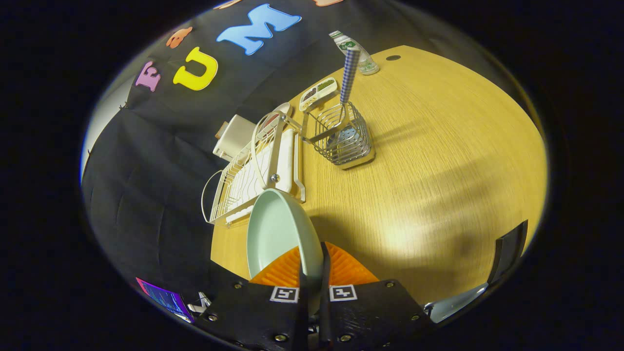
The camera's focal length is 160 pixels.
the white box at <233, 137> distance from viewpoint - 0.557 m
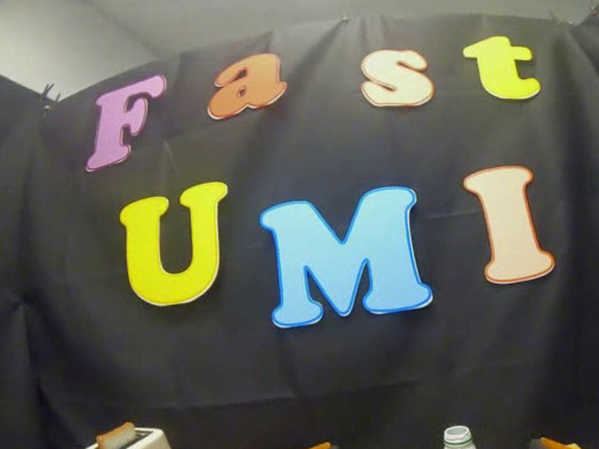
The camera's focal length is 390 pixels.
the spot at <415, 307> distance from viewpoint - 0.733 m
